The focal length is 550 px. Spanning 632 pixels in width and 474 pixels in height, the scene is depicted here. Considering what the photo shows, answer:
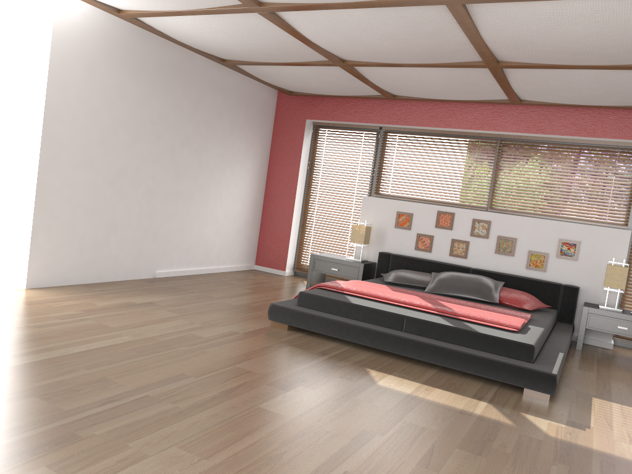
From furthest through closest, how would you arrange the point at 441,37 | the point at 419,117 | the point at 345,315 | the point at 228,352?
the point at 419,117
the point at 345,315
the point at 441,37
the point at 228,352

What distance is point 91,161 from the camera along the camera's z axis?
496 cm

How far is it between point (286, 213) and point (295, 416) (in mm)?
4804

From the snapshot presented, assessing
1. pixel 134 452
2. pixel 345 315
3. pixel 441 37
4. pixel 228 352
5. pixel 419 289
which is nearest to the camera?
pixel 134 452

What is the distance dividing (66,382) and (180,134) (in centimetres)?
368

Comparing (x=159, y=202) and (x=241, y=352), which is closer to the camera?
(x=241, y=352)

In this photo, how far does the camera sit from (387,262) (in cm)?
638

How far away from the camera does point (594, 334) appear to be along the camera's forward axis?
18.2 feet

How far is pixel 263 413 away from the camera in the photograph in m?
2.69

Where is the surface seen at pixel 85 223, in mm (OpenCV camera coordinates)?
(-2109, -121, 5007)

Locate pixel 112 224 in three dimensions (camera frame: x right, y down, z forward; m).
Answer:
(-1.96, -0.12, 5.29)

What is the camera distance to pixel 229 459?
219 cm

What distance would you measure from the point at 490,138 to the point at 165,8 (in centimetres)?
387

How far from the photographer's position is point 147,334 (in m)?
3.75

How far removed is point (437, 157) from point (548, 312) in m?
2.28

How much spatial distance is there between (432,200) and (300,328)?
9.75 feet

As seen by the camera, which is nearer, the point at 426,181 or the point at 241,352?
the point at 241,352

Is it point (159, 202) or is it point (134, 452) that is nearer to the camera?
point (134, 452)

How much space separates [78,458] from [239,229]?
5189 millimetres

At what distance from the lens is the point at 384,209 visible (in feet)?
21.7

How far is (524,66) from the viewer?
4.39 metres

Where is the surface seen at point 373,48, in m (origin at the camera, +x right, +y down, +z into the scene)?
(0.46, -1.49, 4.33)

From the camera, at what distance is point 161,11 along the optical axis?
429cm
